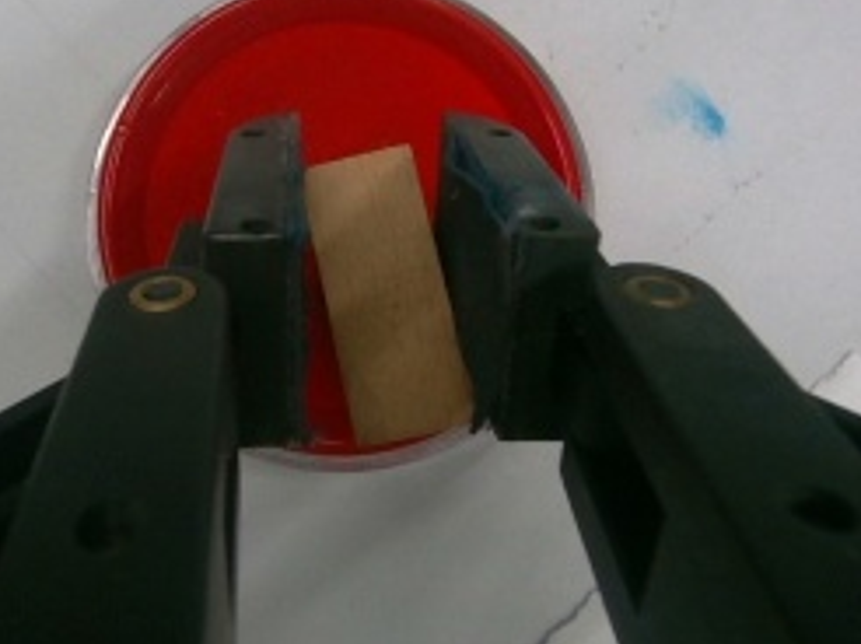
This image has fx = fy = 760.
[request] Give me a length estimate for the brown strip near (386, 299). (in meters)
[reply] Estimated 0.038 m.
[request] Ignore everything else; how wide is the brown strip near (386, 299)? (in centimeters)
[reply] My estimate is 1.6 cm.
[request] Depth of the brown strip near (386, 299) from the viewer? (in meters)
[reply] 0.102 m, roughly.
